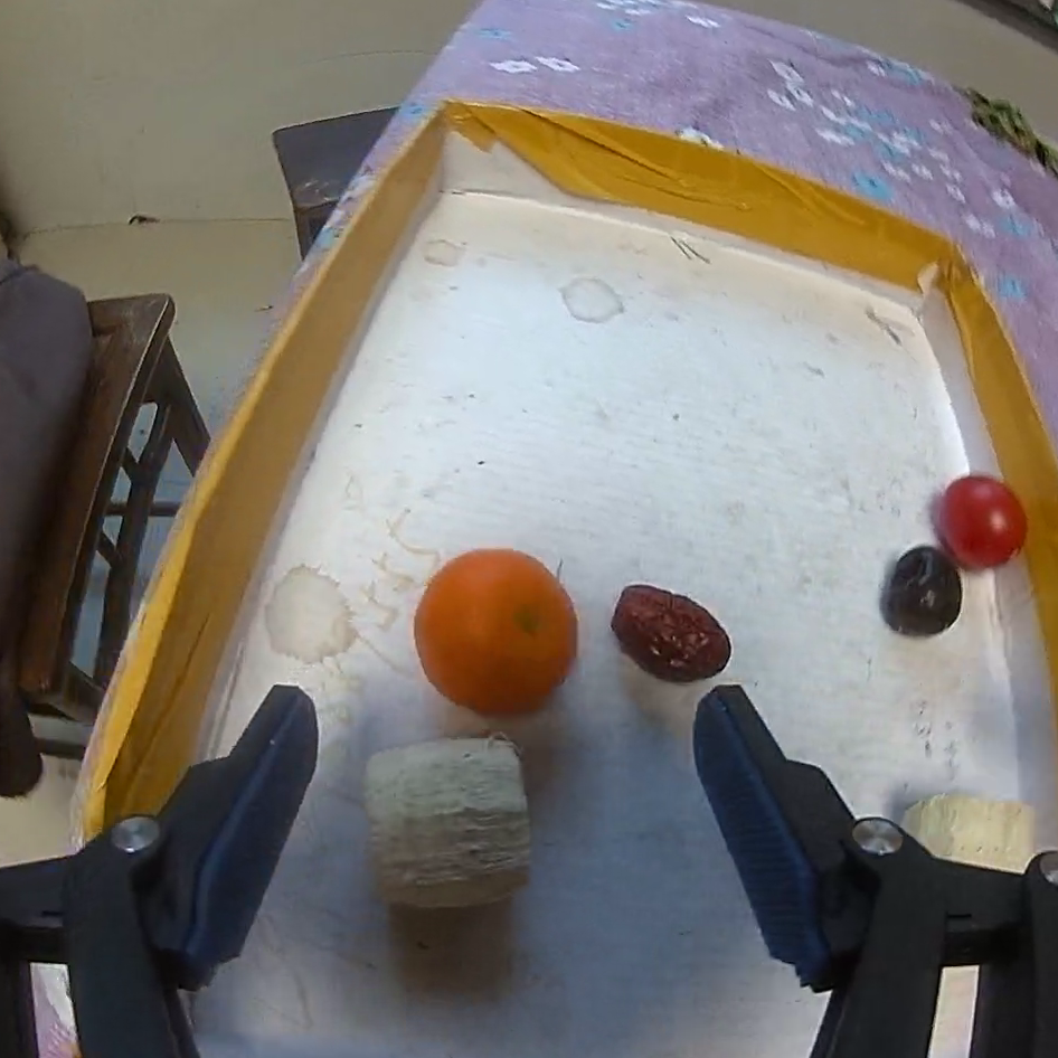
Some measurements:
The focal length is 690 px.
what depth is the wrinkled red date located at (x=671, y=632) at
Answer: Roughly 15.3cm.
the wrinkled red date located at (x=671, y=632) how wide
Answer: Roughly 2.0cm.
